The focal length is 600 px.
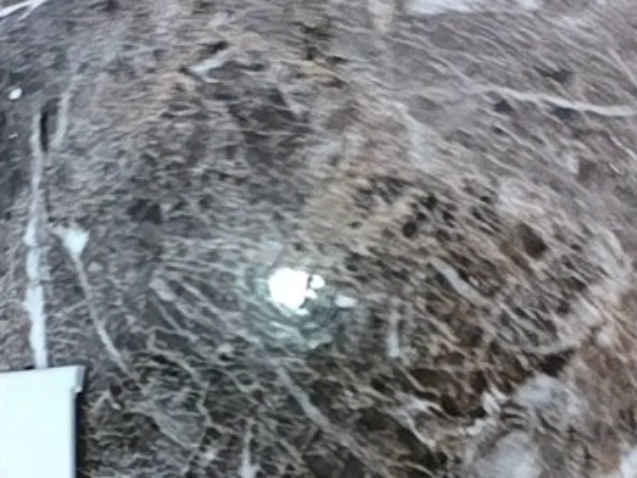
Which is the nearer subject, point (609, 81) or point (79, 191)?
point (609, 81)

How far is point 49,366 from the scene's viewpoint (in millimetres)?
130

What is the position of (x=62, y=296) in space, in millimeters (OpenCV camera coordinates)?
(-62, 13, 135)

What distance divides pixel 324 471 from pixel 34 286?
87mm

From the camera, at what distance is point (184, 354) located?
121mm

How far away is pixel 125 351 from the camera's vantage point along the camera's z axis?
12.6 cm

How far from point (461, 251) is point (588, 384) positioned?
3.4 cm

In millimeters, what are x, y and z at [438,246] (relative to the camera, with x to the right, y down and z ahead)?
(23, 1, 114)

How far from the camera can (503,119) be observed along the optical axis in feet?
0.39

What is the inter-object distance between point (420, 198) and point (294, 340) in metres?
0.04

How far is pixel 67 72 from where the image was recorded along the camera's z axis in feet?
0.52

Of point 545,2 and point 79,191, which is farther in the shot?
point 79,191

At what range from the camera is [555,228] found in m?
0.11

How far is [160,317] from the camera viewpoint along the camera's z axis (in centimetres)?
12.6

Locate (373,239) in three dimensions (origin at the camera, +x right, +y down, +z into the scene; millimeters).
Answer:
(11, 0, 118)

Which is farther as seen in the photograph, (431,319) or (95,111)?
(95,111)

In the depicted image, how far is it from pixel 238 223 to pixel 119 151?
0.134 ft

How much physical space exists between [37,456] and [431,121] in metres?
0.12

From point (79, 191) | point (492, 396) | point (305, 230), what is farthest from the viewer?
point (79, 191)

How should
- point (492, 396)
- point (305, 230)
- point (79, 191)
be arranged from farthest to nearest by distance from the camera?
1. point (79, 191)
2. point (305, 230)
3. point (492, 396)

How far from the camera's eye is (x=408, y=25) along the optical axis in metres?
0.13

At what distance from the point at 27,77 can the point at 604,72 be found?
0.16 m

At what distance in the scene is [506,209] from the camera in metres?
0.11
